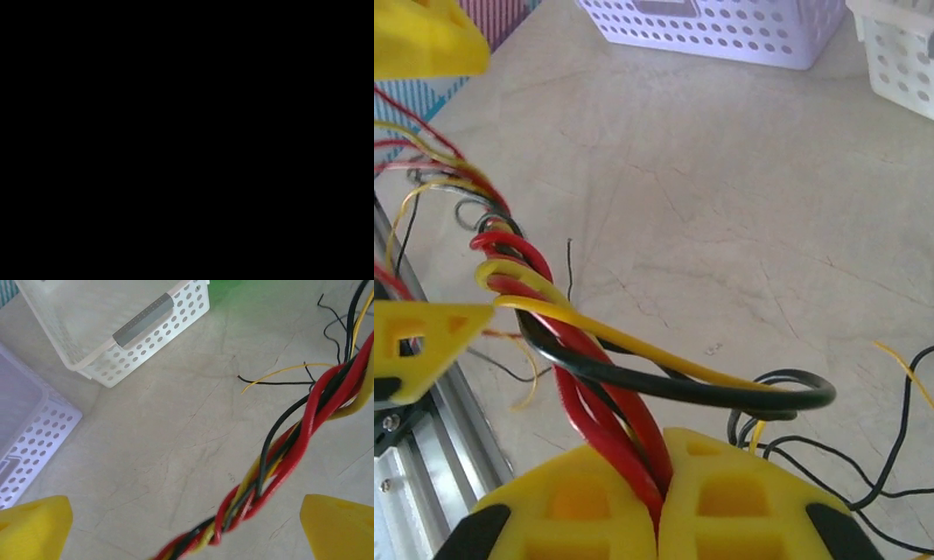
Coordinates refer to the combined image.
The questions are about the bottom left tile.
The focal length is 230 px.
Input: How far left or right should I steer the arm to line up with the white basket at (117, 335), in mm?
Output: Best guess: 75 millimeters left.
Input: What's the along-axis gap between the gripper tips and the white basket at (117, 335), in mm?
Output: 206 millimeters forward.
